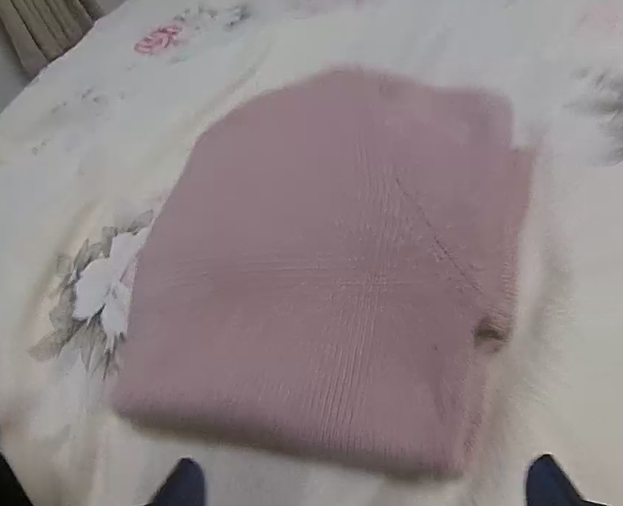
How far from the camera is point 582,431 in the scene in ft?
0.519

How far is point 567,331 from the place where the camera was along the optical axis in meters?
0.189

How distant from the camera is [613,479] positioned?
0.459ft

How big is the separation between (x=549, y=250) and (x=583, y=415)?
94mm

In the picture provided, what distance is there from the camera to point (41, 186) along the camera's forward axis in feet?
1.498

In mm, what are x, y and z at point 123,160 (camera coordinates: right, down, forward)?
(-190, -99, 422)

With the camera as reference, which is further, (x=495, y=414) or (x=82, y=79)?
(x=82, y=79)

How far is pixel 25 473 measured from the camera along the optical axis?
24.1 centimetres

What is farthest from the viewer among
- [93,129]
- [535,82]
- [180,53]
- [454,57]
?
[180,53]

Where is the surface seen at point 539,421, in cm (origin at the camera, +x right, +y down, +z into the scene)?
(10.1, 7.2, 16.9)

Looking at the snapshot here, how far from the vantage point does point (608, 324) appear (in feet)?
0.598

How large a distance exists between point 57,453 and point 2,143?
0.601 meters

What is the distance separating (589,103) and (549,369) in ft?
0.776

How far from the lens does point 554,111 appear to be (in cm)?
29.6

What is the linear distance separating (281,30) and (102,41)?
477 millimetres

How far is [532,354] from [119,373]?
0.238m

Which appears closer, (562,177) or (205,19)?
(562,177)

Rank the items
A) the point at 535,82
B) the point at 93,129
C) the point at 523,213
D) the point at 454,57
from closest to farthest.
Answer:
the point at 523,213 → the point at 535,82 → the point at 454,57 → the point at 93,129

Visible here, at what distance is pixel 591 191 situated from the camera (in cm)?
23.5

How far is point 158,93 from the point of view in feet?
1.679

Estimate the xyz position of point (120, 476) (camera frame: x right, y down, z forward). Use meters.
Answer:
(-0.122, 0.129, 0.232)

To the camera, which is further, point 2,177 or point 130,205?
point 2,177

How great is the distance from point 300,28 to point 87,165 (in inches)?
12.60
